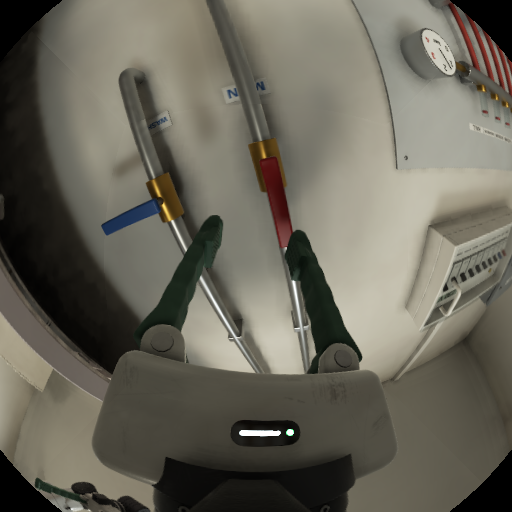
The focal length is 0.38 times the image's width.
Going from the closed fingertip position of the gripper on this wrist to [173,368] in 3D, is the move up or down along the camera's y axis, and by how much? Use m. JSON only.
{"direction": "down", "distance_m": 0.049}

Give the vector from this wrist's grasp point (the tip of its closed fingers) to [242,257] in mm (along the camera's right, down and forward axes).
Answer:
(-22, 18, 153)

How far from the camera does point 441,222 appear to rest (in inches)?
10.80

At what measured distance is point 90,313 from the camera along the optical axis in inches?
17.77

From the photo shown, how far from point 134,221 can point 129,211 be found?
14 mm

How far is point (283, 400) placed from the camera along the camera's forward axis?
0.046m

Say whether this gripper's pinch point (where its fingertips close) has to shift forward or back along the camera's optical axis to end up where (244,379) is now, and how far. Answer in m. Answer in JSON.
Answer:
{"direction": "back", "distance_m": 0.126}

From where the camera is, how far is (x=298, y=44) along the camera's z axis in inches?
5.61

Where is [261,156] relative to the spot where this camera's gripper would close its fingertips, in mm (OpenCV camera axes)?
(7, -92, 15)

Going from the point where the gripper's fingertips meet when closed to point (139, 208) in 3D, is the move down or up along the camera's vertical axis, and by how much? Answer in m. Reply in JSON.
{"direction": "up", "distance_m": 0.039}

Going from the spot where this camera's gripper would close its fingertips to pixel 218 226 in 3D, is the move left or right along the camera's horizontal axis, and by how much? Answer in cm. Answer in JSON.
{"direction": "left", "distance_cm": 3.0}

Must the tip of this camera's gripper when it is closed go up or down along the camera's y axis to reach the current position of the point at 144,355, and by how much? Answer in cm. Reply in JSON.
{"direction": "down", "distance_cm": 4.7}

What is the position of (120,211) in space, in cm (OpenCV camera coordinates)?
(-23.9, -7.9, 27.7)

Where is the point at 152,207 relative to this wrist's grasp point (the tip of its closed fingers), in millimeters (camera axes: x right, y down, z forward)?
(-115, -39, 14)

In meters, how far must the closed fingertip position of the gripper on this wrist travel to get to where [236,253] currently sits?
0.153

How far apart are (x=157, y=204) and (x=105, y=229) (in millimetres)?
95

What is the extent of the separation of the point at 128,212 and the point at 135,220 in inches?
0.53

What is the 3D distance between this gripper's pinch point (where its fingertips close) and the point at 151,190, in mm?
149

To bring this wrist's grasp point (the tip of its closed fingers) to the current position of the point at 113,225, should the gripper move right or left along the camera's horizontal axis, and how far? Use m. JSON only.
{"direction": "left", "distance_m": 0.183}

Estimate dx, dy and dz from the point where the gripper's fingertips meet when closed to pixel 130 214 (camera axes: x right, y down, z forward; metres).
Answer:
(-0.149, -0.034, 0.017)
